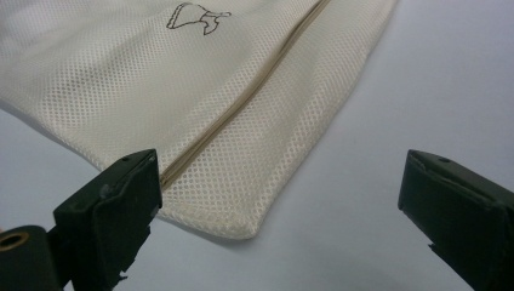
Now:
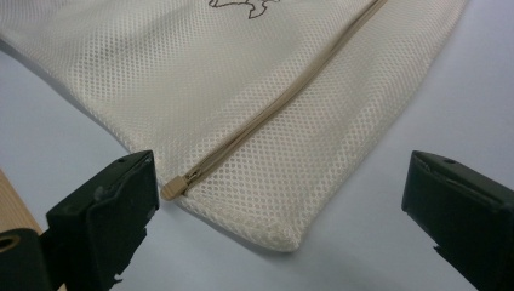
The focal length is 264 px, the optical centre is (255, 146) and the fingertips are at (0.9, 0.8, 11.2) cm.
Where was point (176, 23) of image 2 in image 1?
[137, 48]
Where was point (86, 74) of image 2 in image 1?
[55, 106]
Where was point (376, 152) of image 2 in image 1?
[324, 139]
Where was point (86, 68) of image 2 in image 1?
[55, 100]
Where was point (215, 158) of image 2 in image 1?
[178, 165]
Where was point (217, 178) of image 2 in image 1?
[181, 183]
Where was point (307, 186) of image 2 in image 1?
[261, 178]
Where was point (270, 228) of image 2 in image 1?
[228, 219]
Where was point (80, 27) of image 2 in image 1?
[46, 63]
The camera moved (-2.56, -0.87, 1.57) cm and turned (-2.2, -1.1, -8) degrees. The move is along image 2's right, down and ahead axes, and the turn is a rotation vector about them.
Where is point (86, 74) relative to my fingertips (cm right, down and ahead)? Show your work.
Same point in image 1: (55, 106)
Lens distortion: small
With the camera's turn undone = (55, 106) rotated by (2.2, 1.1, 8) degrees = (69, 69)
Shift in x = 69 - 86 = -17 px
Pixels from centre = 69 - 255 = -186 px
Depth = (focal length · move right - pixels from centre · move ahead) / shift = (264 · (-2.56) - (-186) · 1.57) / (-17) = (-675.84 - (-292.02)) / (-17) = -383.82 / (-17) = 22.6 cm
Right of the camera = (x - centre x) · depth / focal length = (86 - 255) · 22.6 / 264 = -14.5 cm
Down from the camera = (y - centre y) · depth / focal length = (74 - 146) · 22.6 / 264 = -6.2 cm
Offset = (right, down, depth) - fingertips = (-14.5, -6.2, 22.6) - (0.9, 0.8, 11.2) = (-15.4, -7.0, 11.4) cm
Would closing now pinch that exact spot? no
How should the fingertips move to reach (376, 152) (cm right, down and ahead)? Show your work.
Same point in image 1: (324, 139)
Lens distortion: small
With the camera's turn undone = (324, 139) rotated by (2.2, 1.1, 8) degrees = (331, 139)
Shift in x = 331 - 376 = -45 px
Pixels from centre = 331 - 255 = 76 px
Depth = (focal length · move right - pixels from centre · move ahead) / shift = (264 · (-2.56) - 76 · 1.57) / (-45) = (-675.84 - 119.32) / (-45) = -795.16 / (-45) = 17.7 cm
Right of the camera = (x - centre x) · depth / focal length = (376 - 255) · 17.7 / 264 = 8.1 cm
Down from the camera = (y - centre y) · depth / focal length = (152 - 146) · 17.7 / 264 = 0.4 cm
Offset = (right, down, depth) - fingertips = (8.1, 0.4, 17.7) - (0.9, 0.8, 11.2) = (7.2, -0.4, 6.5) cm
Would closing now pinch that exact spot? no
